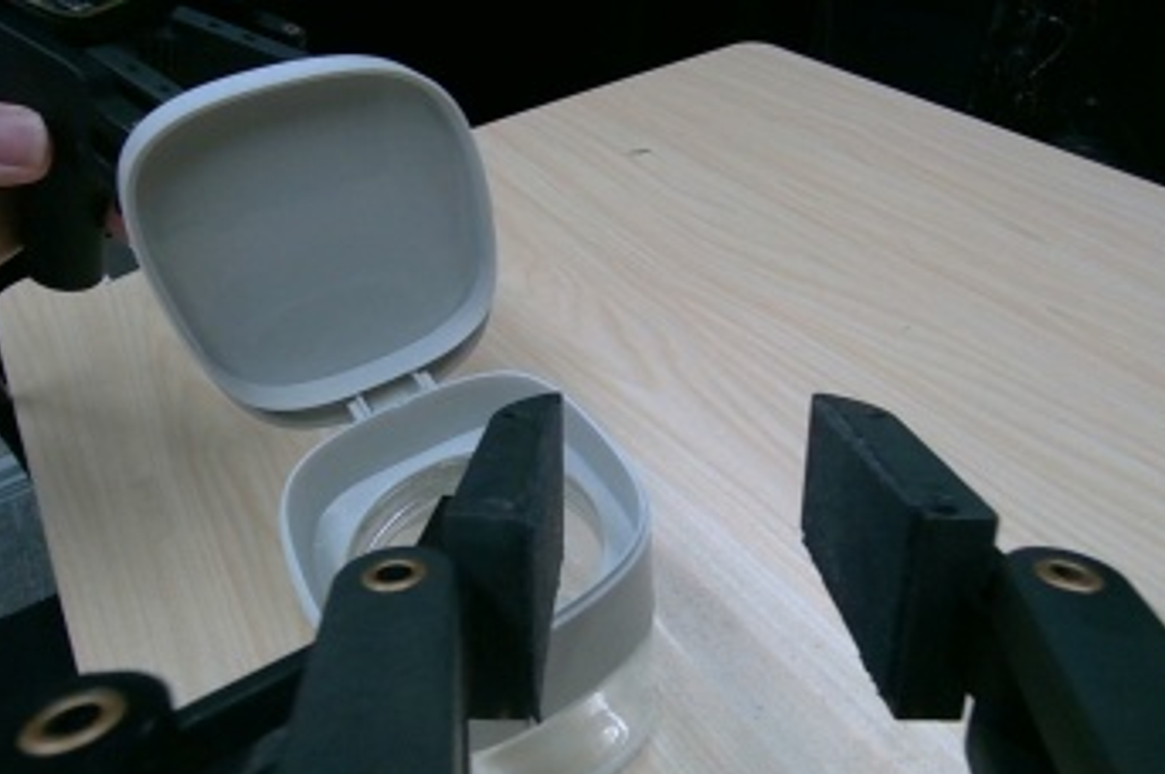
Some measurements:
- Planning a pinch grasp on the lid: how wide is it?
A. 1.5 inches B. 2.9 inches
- B. 2.9 inches
